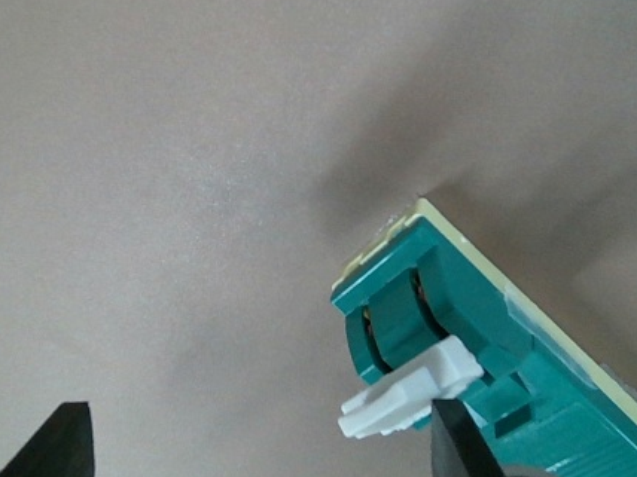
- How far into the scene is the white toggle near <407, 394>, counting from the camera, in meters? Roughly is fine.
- 0.16 m
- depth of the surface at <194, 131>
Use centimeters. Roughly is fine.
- 21 cm
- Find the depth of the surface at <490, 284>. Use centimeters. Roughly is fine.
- 19 cm
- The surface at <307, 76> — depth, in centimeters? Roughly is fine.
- 19 cm
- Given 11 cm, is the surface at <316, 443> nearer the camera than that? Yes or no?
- no
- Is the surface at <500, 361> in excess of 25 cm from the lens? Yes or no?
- no
